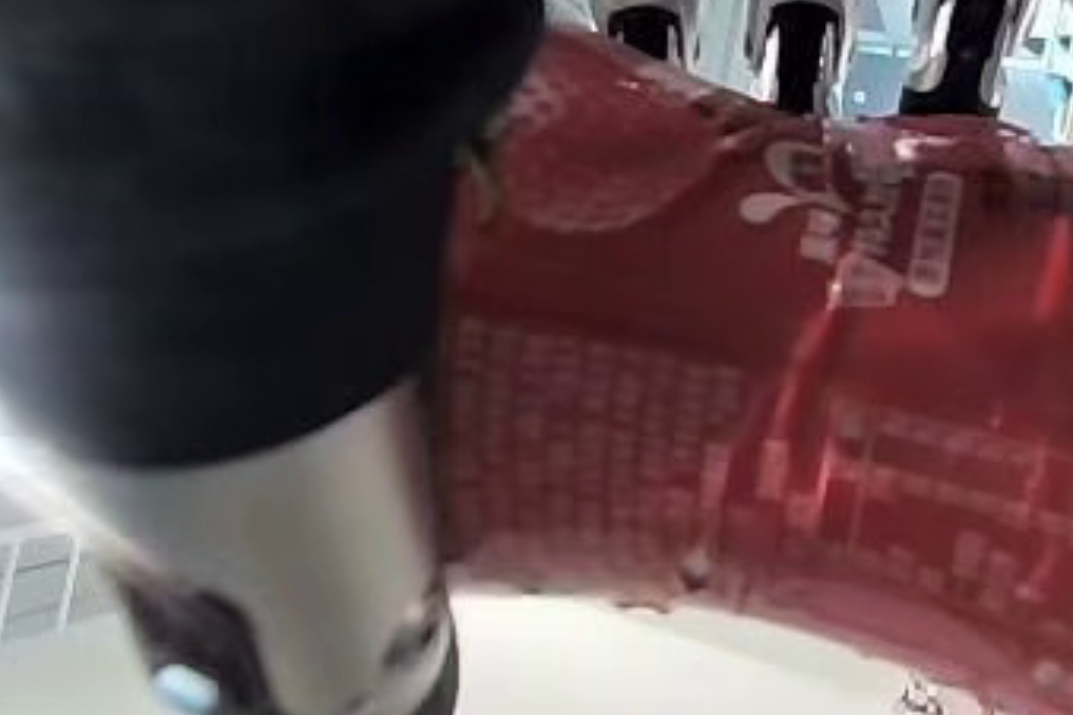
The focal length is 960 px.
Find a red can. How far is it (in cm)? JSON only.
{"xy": [916, 390], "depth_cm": 8.4}
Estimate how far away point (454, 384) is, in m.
0.086
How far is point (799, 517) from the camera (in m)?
0.084
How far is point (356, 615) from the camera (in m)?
0.076
